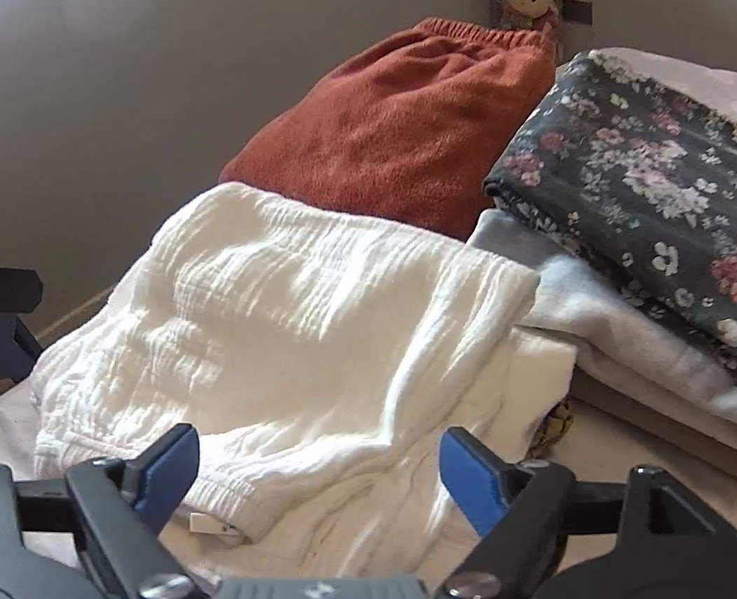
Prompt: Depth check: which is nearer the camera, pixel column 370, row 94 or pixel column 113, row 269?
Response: Pixel column 370, row 94.

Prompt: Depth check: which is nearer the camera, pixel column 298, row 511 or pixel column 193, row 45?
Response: Pixel column 298, row 511.

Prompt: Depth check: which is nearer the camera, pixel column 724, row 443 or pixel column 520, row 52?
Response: Pixel column 724, row 443.

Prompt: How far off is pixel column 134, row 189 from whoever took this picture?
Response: Around 118.7cm.

